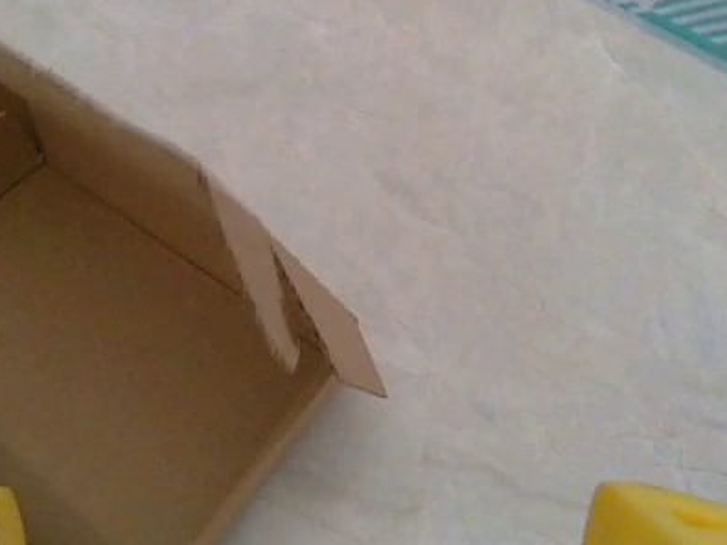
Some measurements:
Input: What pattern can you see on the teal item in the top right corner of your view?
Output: It has white or pale stripes on a teal background.
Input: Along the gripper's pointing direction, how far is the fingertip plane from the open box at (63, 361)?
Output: Around 20.1 cm forward.
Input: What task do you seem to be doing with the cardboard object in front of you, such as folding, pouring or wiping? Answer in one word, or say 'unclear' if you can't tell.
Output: Unclear
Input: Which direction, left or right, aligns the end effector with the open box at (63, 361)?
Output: I'd say left.
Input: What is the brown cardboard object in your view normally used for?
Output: It is normally used for holding, storing or shipping things.
